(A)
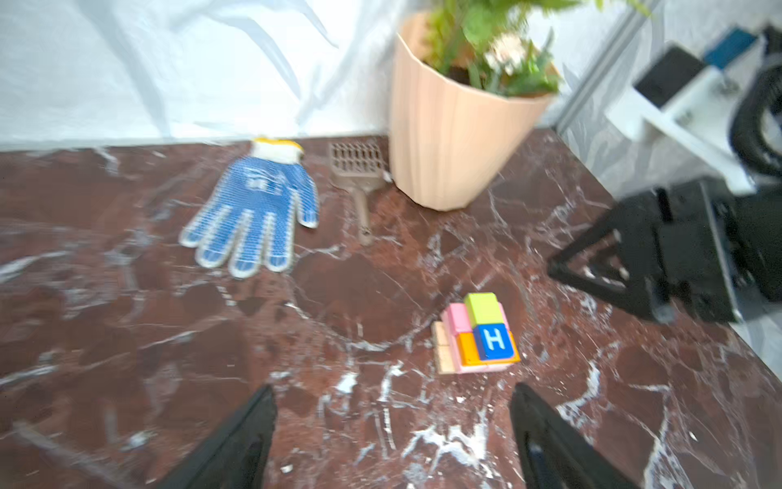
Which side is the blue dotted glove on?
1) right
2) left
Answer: 2
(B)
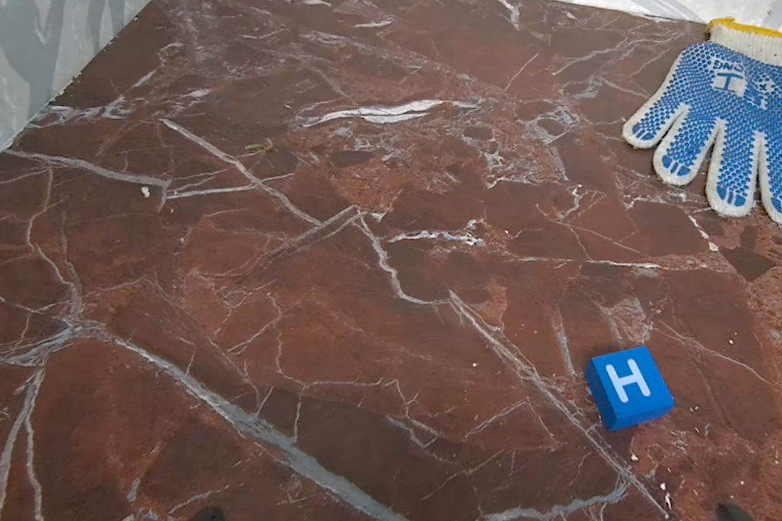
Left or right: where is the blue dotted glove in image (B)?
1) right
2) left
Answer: 1
